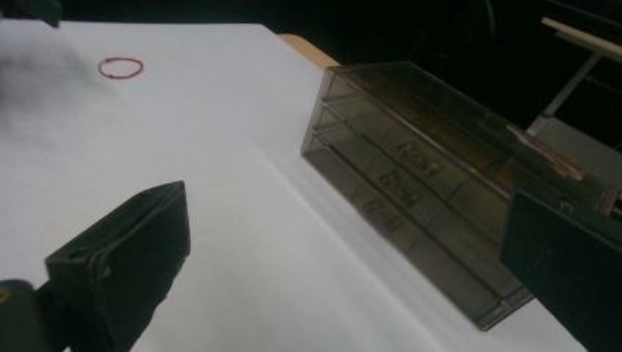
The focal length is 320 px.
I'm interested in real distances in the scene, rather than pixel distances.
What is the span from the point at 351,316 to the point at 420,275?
79mm

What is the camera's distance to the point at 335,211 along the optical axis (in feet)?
0.994

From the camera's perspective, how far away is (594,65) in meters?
1.269

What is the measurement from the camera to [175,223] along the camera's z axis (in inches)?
3.16

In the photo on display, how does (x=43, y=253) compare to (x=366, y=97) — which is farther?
(x=366, y=97)

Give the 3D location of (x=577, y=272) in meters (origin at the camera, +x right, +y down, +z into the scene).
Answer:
(0.057, 0.020, 0.067)

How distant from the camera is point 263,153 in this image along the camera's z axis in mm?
341

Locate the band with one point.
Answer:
(121, 68)

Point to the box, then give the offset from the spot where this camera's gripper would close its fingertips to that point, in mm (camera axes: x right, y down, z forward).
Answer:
(410,176), offset (72, -8, 146)

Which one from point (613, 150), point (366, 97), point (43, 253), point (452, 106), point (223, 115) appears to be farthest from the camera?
point (613, 150)

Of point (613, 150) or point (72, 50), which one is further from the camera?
point (613, 150)

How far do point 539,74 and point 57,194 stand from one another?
170.9 centimetres

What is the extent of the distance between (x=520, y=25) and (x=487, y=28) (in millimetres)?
125

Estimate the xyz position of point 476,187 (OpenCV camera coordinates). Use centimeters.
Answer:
(11.7, 0.7, 22.3)

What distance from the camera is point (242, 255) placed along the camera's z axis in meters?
0.246

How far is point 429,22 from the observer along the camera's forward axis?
5.170 feet

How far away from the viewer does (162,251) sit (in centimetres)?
7.5

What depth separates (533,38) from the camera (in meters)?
1.353

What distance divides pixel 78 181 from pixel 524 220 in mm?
302
